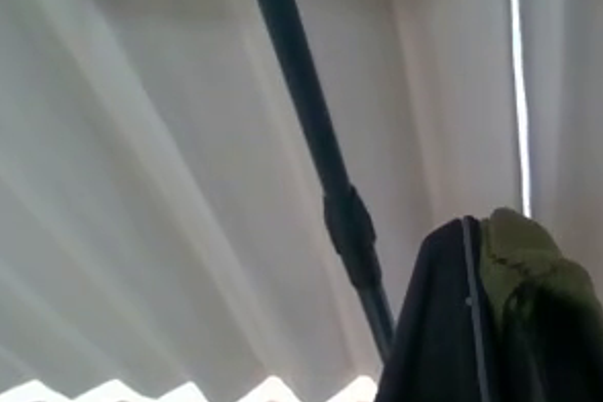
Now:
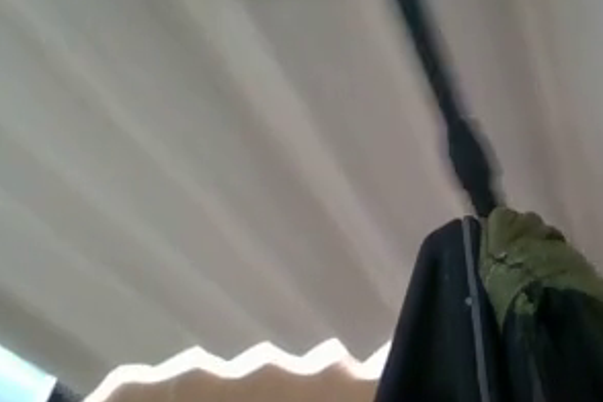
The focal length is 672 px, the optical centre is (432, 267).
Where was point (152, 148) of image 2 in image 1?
[1, 167]
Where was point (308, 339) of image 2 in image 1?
[164, 381]
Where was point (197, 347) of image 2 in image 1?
[36, 382]
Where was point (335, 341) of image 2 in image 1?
[192, 386]
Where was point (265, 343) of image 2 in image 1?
[116, 382]
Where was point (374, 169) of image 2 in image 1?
[248, 209]
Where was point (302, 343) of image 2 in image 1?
[157, 385]
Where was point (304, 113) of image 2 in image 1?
[177, 147]
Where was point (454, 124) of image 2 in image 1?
[330, 185]
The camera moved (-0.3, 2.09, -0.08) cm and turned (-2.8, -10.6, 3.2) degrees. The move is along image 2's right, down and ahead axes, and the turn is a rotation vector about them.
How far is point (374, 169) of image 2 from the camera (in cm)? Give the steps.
Same point in image 1: (248, 209)
Lens distortion: small
With the camera's turn undone = (248, 209) rotated by (2.8, 10.6, -3.2) degrees = (372, 185)
Parallax in y = 185 - 169 = 16 px
Pixels from centre = 185 - 267 = -82 px
Depth = (focal length · move down - pixels from centre · move ahead) / parallax = (672 · 2.09 - (-82) · (-0.08)) / 16 = (1404.48 - 6.56) / 16 = 1397.92 / 16 = 87.4 cm
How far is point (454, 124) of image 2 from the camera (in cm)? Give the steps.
Same point in image 1: (330, 185)
Lens distortion: small
With the camera's turn undone = (330, 185) rotated by (2.8, 10.6, -3.2) degrees = (449, 155)
Parallax in y = 155 - 124 = 31 px
Pixels from centre = 155 - 267 = -112 px
Depth = (focal length · move down - pixels from centre · move ahead) / parallax = (672 · 2.09 - (-112) · (-0.08)) / 31 = (1404.48 - 8.96) / 31 = 1395.52 / 31 = 45.0 cm
